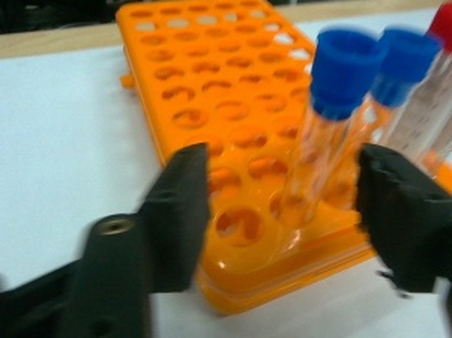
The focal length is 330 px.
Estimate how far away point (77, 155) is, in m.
0.208
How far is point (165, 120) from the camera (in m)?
0.163
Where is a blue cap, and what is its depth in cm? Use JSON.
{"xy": [350, 51], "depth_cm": 7.9}
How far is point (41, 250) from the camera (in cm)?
16.2
